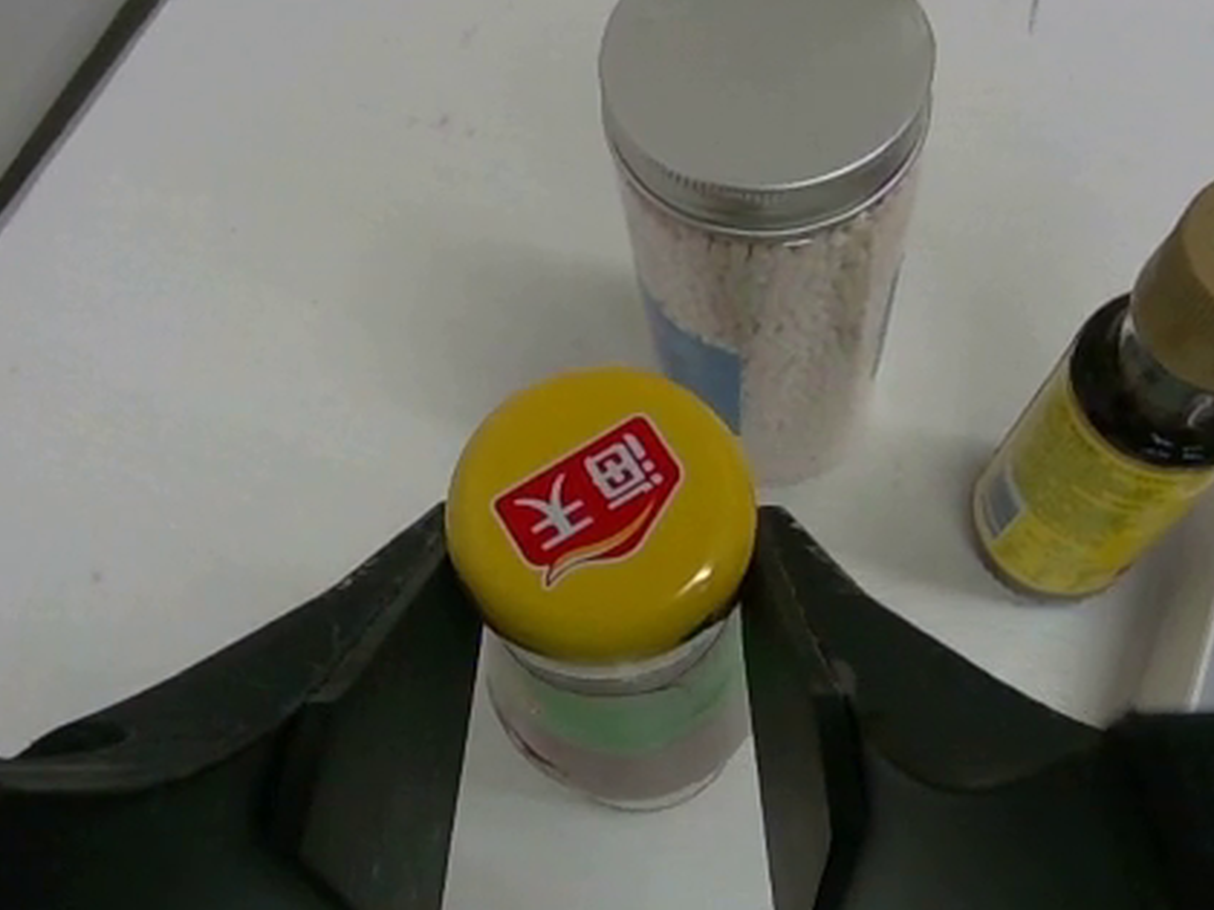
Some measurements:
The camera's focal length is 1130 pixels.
is the yellow cap seen at <599, 518> thinner than 3 inches across
Yes
How long would a straight line from the yellow cap seen at <599, 518> to the silver-lidded jar seen at <767, 65> be? (in inches)
4.0 inches
At what distance from the camera does the yellow cap seen at <599, 518> appear? (in inches)
4.7 inches
What distance is the silver-lidded jar seen at <767, 65> from the camera at? (in inches)
7.5 inches
